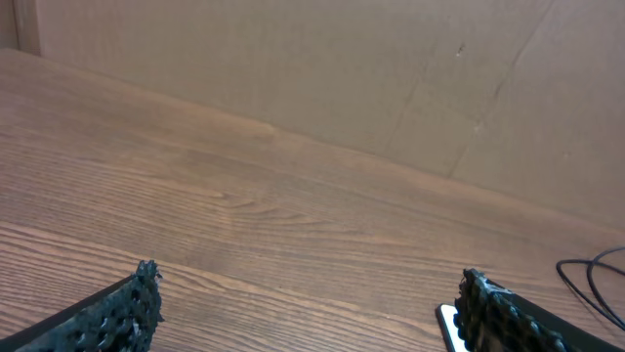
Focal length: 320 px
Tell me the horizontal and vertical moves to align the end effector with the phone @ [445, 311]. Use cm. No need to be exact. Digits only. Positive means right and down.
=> [+14, +20]
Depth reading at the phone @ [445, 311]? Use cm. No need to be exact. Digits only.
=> 32
